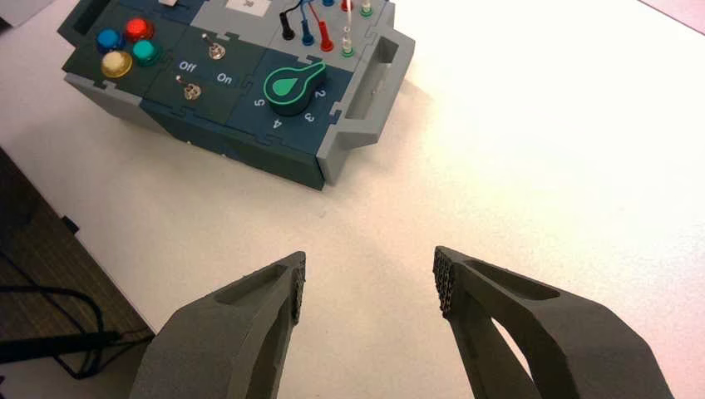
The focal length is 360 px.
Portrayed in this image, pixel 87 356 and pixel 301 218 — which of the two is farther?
pixel 87 356

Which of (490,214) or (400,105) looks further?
(400,105)

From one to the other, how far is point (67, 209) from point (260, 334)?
471 mm

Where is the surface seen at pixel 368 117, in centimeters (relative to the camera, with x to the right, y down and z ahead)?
(1.7, -7.6, 33.5)

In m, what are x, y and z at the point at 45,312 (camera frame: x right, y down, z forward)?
(-1.008, 0.380, 1.158)

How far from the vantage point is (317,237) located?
397mm

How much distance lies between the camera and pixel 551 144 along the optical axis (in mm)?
410

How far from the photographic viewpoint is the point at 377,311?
0.368m

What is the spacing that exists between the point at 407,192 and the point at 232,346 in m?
0.348

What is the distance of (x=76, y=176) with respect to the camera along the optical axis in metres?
0.441

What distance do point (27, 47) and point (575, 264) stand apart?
779 mm

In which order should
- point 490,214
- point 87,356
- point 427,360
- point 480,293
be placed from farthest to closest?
point 87,356 → point 490,214 → point 427,360 → point 480,293

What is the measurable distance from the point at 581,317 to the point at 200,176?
0.425 meters

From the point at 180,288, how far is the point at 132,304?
0.056 metres

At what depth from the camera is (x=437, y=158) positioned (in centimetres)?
41.5

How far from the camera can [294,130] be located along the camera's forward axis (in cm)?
33.6

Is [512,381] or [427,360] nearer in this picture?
[512,381]

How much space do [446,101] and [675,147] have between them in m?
0.260

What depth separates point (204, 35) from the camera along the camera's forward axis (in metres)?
0.376

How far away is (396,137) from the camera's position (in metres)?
0.428

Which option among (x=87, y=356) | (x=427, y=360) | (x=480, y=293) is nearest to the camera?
(x=480, y=293)

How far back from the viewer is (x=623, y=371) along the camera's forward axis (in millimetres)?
71

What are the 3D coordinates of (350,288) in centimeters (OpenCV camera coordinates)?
(0.0, 9.8, 37.7)
